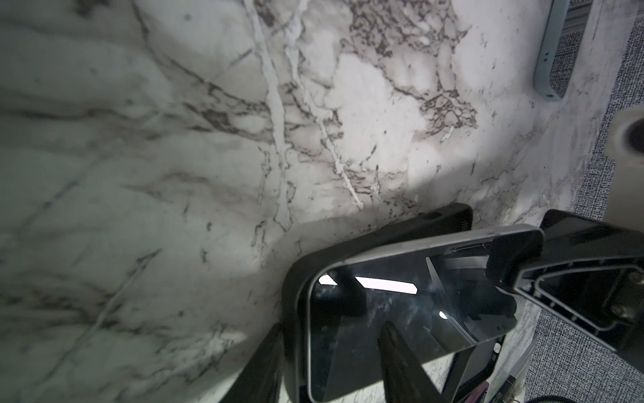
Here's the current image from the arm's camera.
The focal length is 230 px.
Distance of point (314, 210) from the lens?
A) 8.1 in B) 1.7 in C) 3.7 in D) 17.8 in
C)
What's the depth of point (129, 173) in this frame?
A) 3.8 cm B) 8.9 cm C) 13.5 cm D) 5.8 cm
D)
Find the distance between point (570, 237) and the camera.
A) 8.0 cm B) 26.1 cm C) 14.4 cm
C)
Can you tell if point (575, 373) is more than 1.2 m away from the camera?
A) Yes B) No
B)
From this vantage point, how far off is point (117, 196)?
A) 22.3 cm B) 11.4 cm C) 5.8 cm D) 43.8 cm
C)
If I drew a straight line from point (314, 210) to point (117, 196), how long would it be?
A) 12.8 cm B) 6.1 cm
B)
